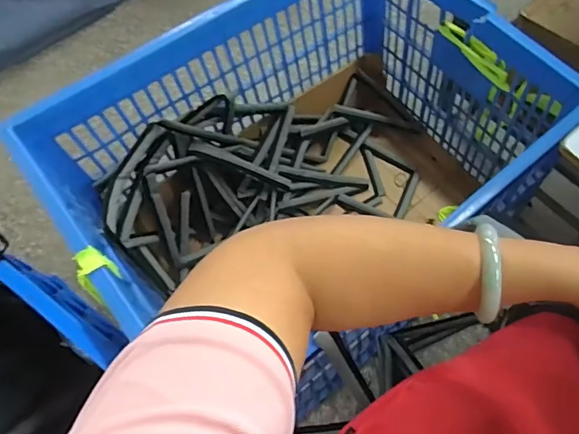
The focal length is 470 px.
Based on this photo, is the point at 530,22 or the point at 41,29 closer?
the point at 530,22

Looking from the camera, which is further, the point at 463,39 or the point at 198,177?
the point at 198,177

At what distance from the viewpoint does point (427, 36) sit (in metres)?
1.028

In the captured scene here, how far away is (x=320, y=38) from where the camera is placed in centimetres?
111.1

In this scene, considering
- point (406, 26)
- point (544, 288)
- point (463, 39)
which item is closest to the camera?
point (544, 288)

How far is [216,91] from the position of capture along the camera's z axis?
1.041m

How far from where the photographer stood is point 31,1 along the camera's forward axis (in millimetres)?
1575

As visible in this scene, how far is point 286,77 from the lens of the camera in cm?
113.8

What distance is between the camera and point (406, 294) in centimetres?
30.5

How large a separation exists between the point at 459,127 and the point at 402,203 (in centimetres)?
24.0

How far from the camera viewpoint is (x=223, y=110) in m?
1.041

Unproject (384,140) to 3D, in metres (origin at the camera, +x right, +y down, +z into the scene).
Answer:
(0.268, -0.211, 1.281)

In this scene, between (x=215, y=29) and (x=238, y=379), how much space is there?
85.4 cm

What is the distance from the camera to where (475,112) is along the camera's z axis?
1027mm

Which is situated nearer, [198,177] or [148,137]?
[148,137]

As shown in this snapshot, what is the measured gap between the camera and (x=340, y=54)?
118.1cm

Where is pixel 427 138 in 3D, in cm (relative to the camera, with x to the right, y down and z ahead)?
(38.9, -22.1, 127.1)

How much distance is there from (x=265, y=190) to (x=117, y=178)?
1.107 feet

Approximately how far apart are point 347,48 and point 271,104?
240 millimetres

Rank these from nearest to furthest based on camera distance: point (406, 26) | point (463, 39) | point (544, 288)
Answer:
point (544, 288), point (463, 39), point (406, 26)

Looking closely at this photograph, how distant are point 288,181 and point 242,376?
38.23 inches

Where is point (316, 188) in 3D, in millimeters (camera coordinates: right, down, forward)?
(78, -73, 1243)

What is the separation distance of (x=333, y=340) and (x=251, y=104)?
26.50 inches
